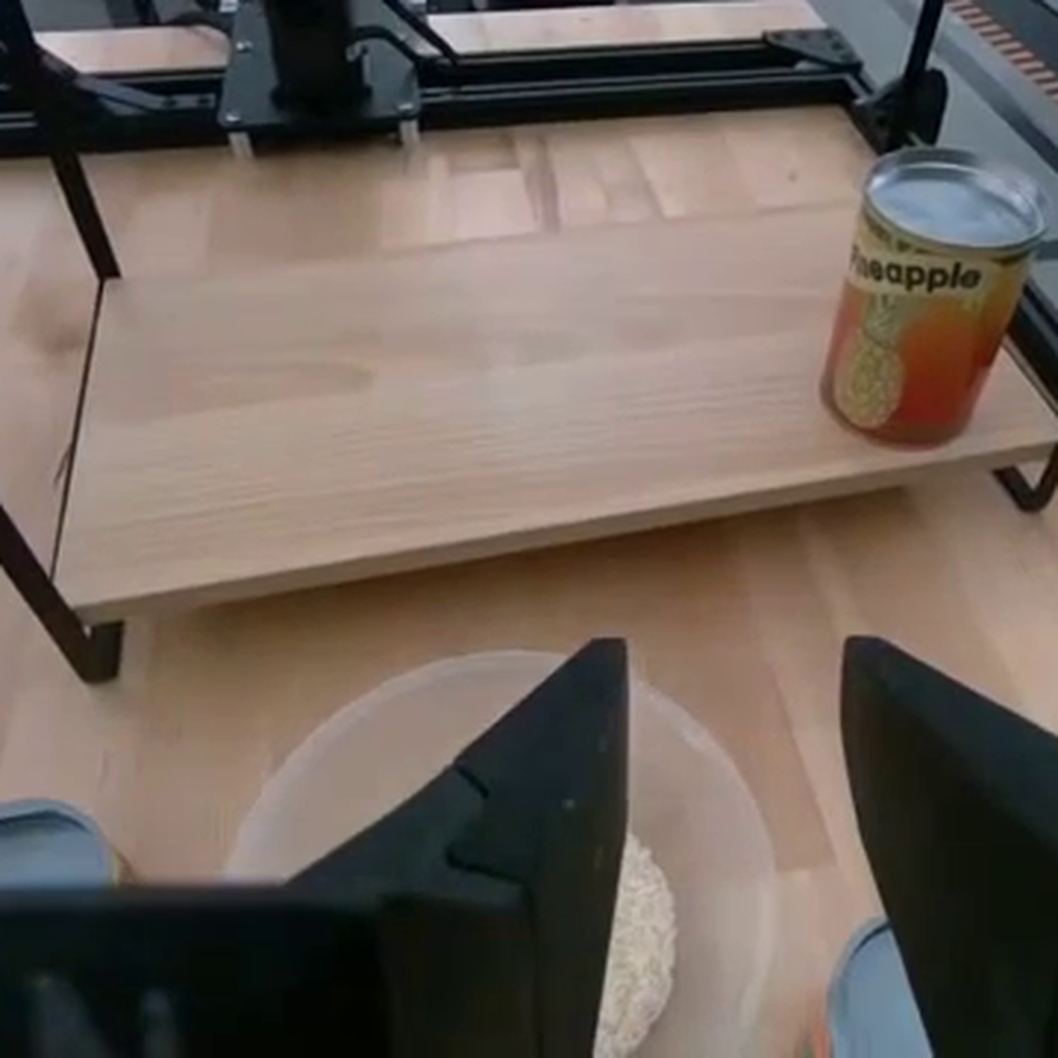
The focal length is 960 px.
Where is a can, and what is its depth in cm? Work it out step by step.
Pixel: (950, 218)
Opposite edges: (902, 442), (967, 155)
Size in pixels = √((967 - 902)² + (442 - 155)²) = 294 px
Real size ≈ 11.4 cm
Distance from the camera = focal length × real size / size in pixels = 960 × 11.4 / 294 = 37.2 cm
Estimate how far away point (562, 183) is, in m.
0.61
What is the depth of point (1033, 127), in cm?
265.1
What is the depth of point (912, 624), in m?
0.40
